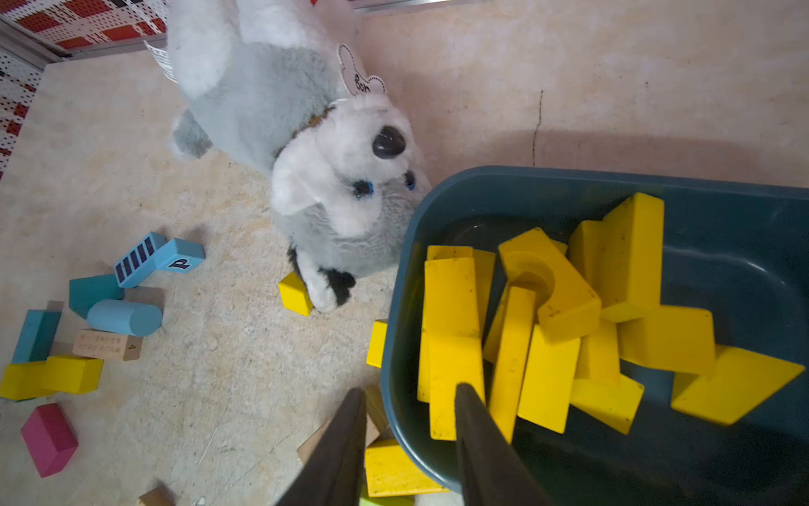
How far must the end effector move forward until its tips are level with the fluffy grey plush toy? Reply in plain English. Answer: 13.9 centimeters.
Relative to the gripper, how far over to the left or right is the dark teal bin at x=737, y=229? Reply in plain English. Answer: Roughly 18.8 centimeters to the right for the dark teal bin.
How much farther forward along the gripper's axis is the dark teal bin than the fingertips? Reply in plain English. Answer: About 8.9 centimeters.
Looking at the wrist feed, should the fingers be moved up or down to point at the dark teal bin? Reply in plain English. Answer: I'd say up.
Is the gripper lined up with the fluffy grey plush toy to within 5 centimeters? Answer: No.
